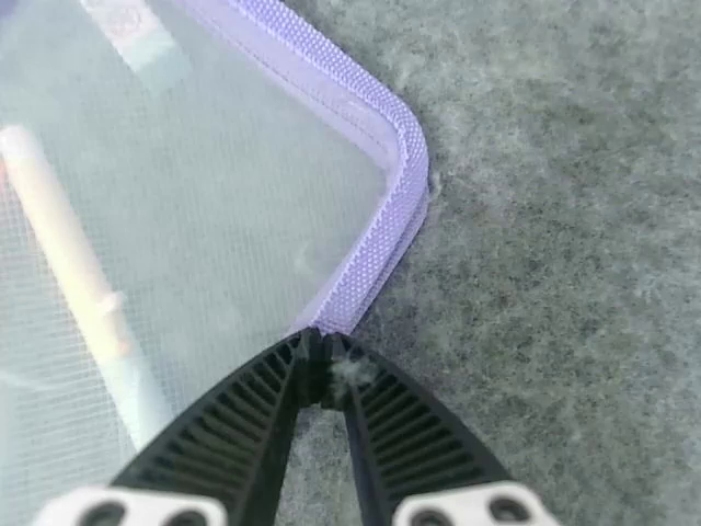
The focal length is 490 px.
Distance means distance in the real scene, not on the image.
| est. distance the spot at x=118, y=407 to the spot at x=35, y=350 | 1.2 inches. |
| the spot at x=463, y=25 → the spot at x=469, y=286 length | 3.4 inches. |
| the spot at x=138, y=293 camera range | 5.8 inches. |
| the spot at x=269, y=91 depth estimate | 6.2 inches. |
